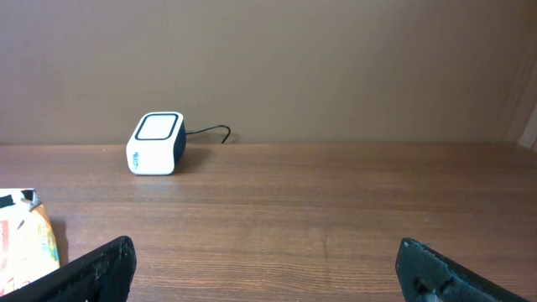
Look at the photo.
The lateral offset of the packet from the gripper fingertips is 25.0 centimeters to the left.
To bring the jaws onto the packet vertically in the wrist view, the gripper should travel 14.3 centimeters down.
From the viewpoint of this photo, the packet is 28.4 centimeters away.
